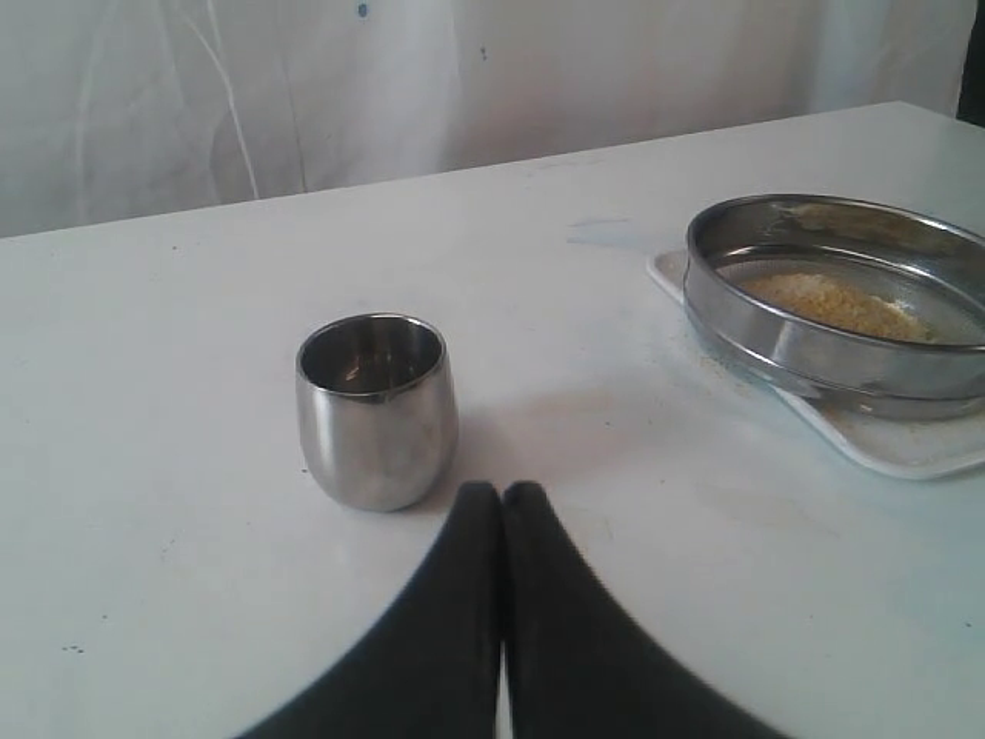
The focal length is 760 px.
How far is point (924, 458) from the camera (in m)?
0.38
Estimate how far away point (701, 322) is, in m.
0.46
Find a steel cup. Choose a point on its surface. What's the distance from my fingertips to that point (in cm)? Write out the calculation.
Where the fingertips would meet: pixel (500, 537), depth ~ 12.0 cm
Steel cup: pixel (376, 408), depth ~ 31.3 cm
Forward = object depth - fingertip depth = 31.3 - 12.0 = 19.3 cm
Right of the fingertips ~ -4.9 cm
Down from the fingertips ~ -0.2 cm
Distance = sqrt(forward**2 + right**2 + down**2) = sqrt(19.3**2 + (-4.9)**2 + (-0.2)**2) = 19.9 cm
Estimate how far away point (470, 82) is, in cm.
76.7
